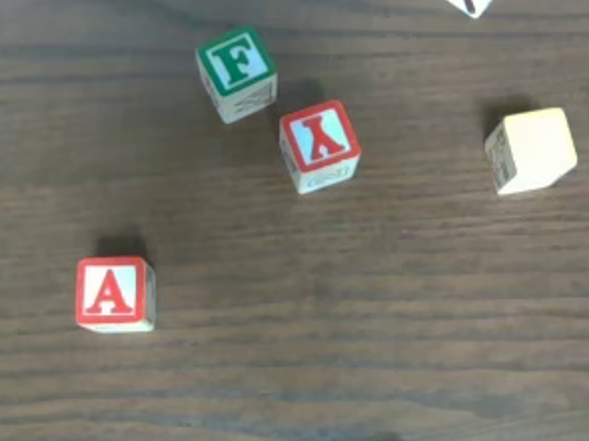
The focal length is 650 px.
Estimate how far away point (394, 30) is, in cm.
35.0
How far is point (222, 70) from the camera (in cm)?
31.1
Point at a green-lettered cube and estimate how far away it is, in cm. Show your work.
Pixel: (236, 62)
Edge pixels: (221, 38), (256, 110)
Span in the image = √((256 - 221)² + (110 - 38)²) = 80 px
True span ≈ 3.9 cm
Distance = focal length · true span / span in the image = 650 · 3.9 / 80 = 31.7 cm
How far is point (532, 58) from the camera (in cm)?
34.7
